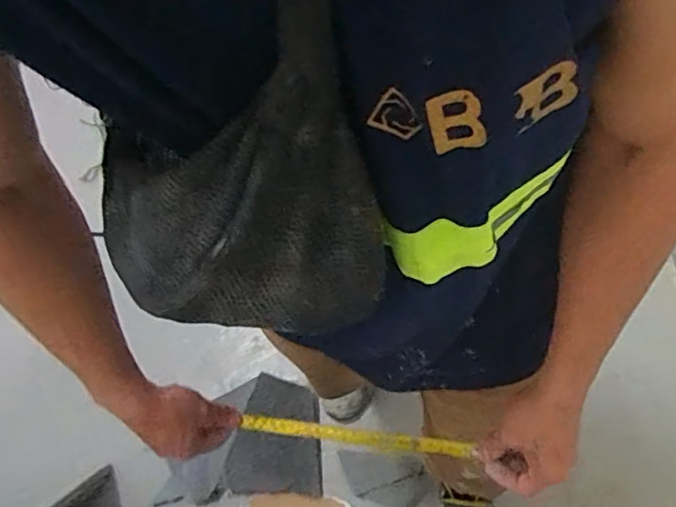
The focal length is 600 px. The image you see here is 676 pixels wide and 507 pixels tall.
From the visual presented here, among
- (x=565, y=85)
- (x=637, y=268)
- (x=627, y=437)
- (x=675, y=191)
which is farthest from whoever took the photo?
(x=627, y=437)

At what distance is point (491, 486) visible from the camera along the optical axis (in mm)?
1088

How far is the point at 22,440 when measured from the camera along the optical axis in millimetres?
1453

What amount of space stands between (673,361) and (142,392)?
3.805 feet

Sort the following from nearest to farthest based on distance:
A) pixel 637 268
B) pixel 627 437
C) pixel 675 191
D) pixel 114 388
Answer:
pixel 675 191
pixel 637 268
pixel 114 388
pixel 627 437

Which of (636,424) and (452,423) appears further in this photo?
(636,424)

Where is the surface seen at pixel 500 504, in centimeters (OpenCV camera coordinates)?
(33.6, 52.0, 118.6)

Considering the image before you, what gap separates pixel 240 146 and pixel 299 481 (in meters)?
1.125

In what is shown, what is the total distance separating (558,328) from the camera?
0.475 m

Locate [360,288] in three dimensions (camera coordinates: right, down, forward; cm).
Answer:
(1.3, 1.9, 32.8)

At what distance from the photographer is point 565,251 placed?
45.0 cm

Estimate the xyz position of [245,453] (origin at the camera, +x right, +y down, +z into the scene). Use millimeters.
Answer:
(-193, 423, 1268)

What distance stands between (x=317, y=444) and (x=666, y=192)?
41.72 inches

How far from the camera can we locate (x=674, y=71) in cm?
27.8

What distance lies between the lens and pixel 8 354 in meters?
1.649

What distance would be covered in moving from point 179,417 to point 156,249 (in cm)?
30.2

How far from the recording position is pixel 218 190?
273 mm

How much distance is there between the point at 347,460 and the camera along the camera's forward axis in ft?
4.082

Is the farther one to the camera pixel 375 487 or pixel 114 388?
pixel 375 487

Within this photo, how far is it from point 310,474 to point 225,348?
341 millimetres

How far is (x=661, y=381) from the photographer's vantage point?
1.244 m

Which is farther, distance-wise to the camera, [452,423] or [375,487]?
[375,487]

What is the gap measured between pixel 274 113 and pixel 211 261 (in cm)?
8.2
